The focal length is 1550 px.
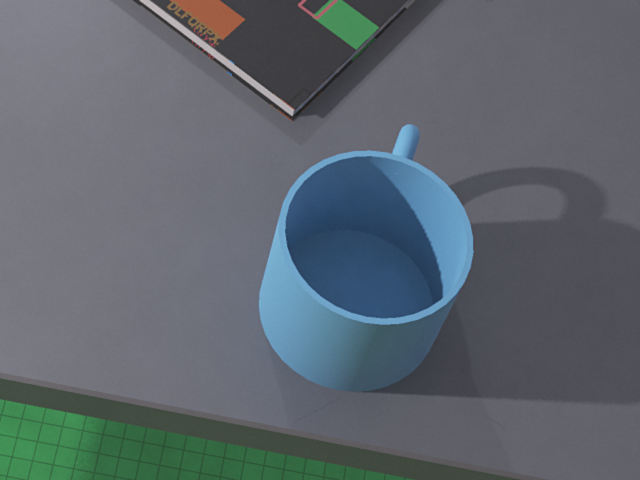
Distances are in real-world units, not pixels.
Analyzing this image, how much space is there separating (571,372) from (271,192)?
177mm

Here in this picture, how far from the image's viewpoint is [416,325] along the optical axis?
69.1cm

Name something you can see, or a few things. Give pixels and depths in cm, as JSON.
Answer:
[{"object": "mug", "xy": [364, 265], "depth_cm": 77.6}]

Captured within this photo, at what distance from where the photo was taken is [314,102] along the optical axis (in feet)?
2.70

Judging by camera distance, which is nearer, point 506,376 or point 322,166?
point 322,166

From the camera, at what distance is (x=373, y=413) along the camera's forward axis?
0.74 metres

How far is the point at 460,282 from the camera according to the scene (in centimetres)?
69.7

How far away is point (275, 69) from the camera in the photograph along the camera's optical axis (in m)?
0.82

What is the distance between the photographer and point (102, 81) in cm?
81.0

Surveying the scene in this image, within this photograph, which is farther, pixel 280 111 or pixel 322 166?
pixel 280 111

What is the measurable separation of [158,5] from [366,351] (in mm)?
238

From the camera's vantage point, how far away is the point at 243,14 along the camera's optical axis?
0.83 meters

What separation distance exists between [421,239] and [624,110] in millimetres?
165

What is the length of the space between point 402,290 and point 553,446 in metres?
0.11

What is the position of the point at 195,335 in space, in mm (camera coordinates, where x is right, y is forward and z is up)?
(-60, 748, -46)

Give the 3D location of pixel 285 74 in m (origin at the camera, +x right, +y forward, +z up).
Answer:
(-0.018, 0.815, 0.087)

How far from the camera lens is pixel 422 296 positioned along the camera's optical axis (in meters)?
0.77

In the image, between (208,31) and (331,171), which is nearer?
(331,171)
